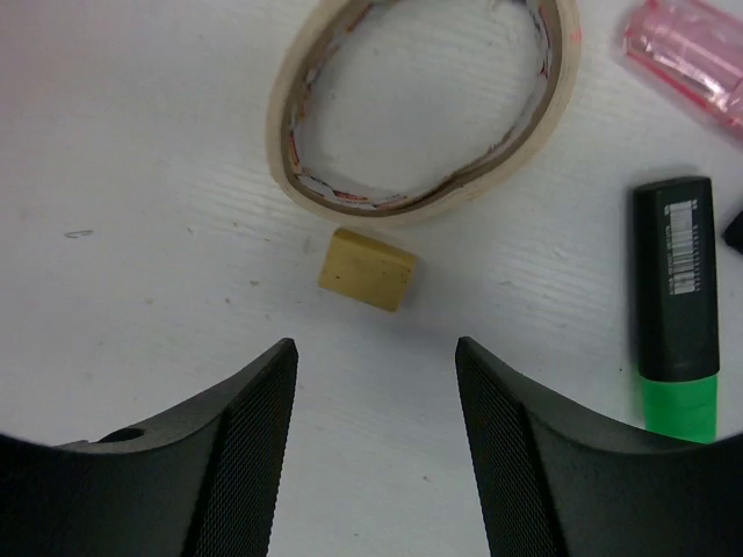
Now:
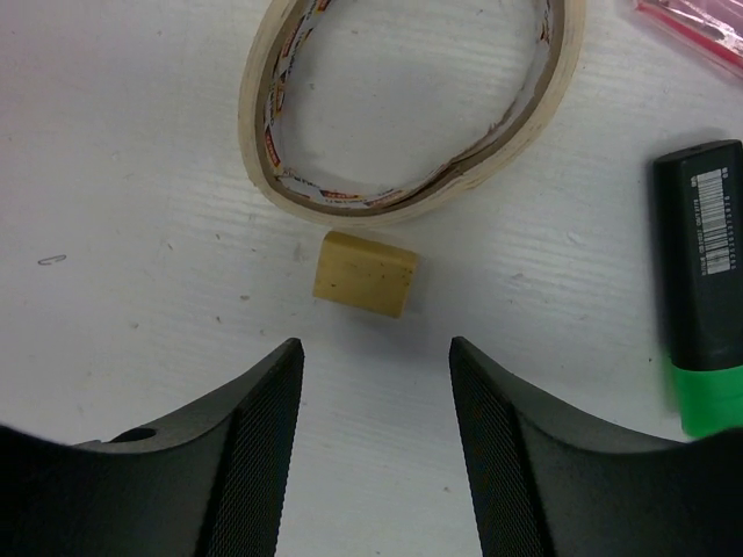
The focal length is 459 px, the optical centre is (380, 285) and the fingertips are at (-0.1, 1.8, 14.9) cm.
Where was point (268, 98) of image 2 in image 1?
[295, 104]
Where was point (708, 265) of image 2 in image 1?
[675, 286]
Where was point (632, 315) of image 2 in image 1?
[607, 327]
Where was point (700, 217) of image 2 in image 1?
[671, 242]
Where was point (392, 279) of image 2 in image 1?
[392, 276]
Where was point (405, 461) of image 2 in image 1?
[390, 448]
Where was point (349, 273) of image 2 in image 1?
[353, 268]
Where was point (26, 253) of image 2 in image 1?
[54, 225]
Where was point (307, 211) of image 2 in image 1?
[320, 208]
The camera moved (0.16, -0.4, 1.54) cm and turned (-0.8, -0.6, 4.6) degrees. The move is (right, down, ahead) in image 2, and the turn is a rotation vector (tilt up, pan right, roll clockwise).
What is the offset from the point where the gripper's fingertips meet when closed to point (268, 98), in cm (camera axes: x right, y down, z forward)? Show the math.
Same point in image 1: (295, 104)
Lens distortion: small
Corrected for the turn = (295, 104) rotated by (0.8, 0.6, -4.6) degrees = (285, 104)
Parallax in x = 285 - 268 = 17 px
Pixels from centre = 285 - 380 = -95 px
Depth = (focal length * move right - pixels from centre * move ahead) / parallax = (459 * 0.16 - (-95) * 1.54) / 17 = (73.44 - (-146.3)) / 17 = 219.74 / 17 = 12.9 cm
Right of the camera = (x - centre x) * depth / focal length = (268 - 380) * 12.9 / 459 = -3.1 cm
Down from the camera = (y - centre y) * depth / focal length = (98 - 285) * 12.9 / 459 = -5.3 cm
Offset = (right, down, depth) - fingertips = (-3.1, -5.3, 12.9) - (-0.1, 1.8, 14.9) = (-3.0, -7.1, -2.0) cm
Between the fingers? no
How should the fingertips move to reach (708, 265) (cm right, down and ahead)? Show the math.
Same point in image 1: (675, 286)
Lens distortion: small
Corrected for the turn = (675, 286) rotated by (0.8, 0.6, -4.6) degrees = (681, 256)
Parallax in x = 681 - 708 = -27 px
Pixels from centre = 681 - 380 = 301 px
Depth = (focal length * move right - pixels from centre * move ahead) / parallax = (459 * 0.16 - 301 * 1.54) / (-27) = (73.44 - 463.54) / (-27) = -390.1 / (-27) = 14.4 cm
Right of the camera ≈ 10.4 cm
Down from the camera ≈ -0.7 cm
Offset = (right, down, depth) - fingertips = (10.4, -0.7, 14.4) - (-0.1, 1.8, 14.9) = (10.5, -2.5, -0.5) cm
Between the fingers? no
